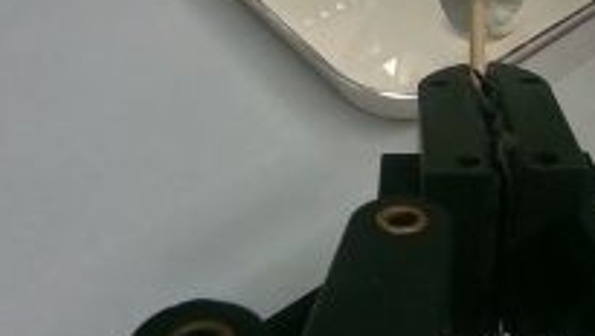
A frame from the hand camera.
Question: What's the range from the camera to the point at (256, 224)?
Answer: 19.1 centimeters

Question: what depth is the point at (190, 256) at
Answer: 18.7 centimeters

Question: Is the point at (288, 44) further back in the scene than the point at (448, 270)? True or false?
Answer: true

Question: Find the depth of the point at (210, 169).
Answer: 20.4 centimeters

Question: Is the point at (103, 65) at less than 14 centimeters from the camera? True or false?
Answer: false

Question: Depth reading at the point at (584, 39)?
Answer: 23.1 centimeters

Question: Give an estimate of the distance between the point at (103, 65) and the point at (288, 44).
Answer: 6.4 centimeters

